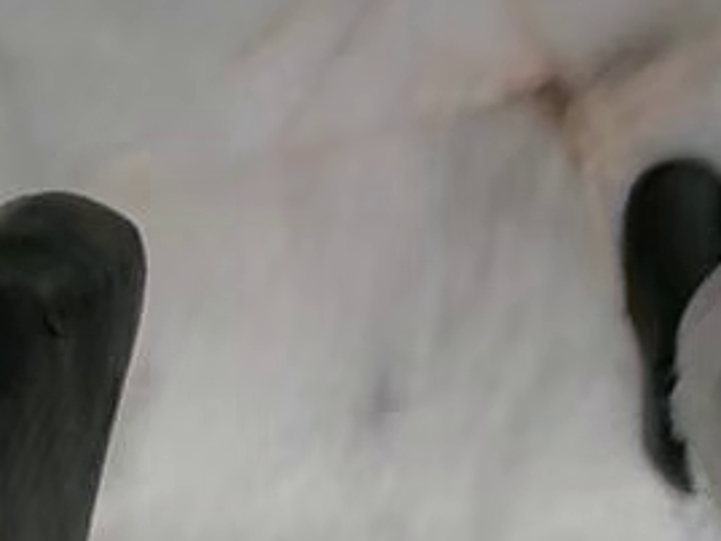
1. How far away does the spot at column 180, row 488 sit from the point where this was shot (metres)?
0.680 metres
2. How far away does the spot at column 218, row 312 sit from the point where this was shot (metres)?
0.661 metres
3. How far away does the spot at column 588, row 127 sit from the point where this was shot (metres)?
0.611 metres
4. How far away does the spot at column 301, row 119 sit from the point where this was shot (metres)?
0.635 metres
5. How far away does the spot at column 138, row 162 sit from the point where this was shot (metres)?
0.654 metres
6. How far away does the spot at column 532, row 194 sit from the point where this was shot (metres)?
0.622 metres
